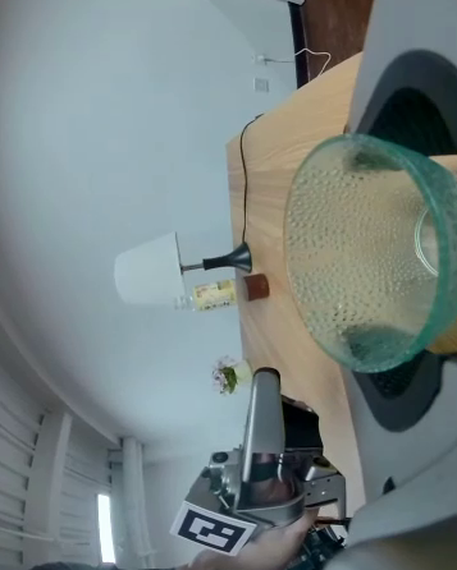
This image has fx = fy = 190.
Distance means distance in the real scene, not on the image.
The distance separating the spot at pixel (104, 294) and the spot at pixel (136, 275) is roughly 969 mm.
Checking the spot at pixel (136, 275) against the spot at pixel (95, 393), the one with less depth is the spot at pixel (136, 275).
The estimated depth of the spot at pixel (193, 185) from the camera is 973 mm.
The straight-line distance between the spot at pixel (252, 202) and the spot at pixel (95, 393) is 2177 mm.
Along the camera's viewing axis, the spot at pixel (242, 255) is 507 mm out.
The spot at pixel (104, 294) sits 1165 mm from the camera.
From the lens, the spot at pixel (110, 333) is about 1324 mm away.
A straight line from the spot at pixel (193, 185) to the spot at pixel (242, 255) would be 699 mm long.
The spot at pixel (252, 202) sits 407 mm from the camera.
